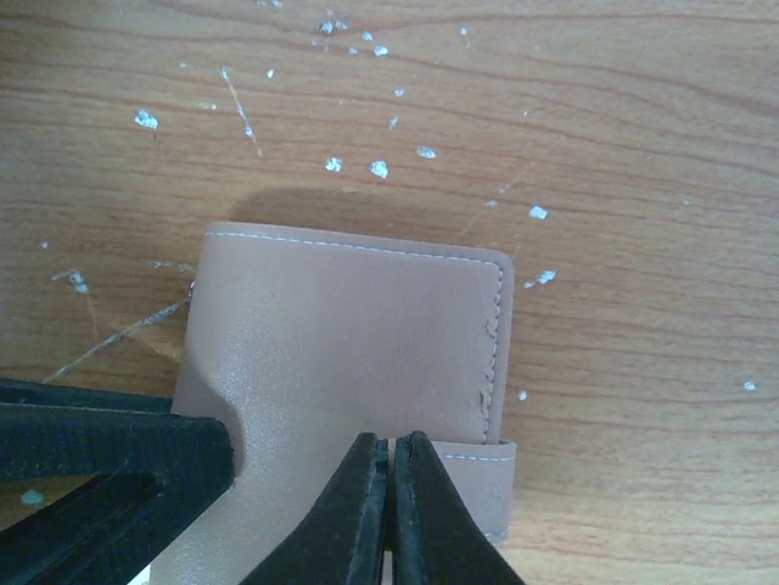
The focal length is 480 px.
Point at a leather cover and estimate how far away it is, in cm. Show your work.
Position in the image: (325, 335)
Edges: (175, 400), (498, 437)
Span in the image = sqrt((498 - 175)^2 + (437 - 400)^2) = 325 px
Actual span: about 7.5 cm
Distance from the camera = focal length * actual span / span in the image = 480 * 7.5 / 325 = 11.1 cm
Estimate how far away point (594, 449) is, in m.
0.128
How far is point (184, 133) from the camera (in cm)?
12.8
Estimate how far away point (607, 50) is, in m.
0.135
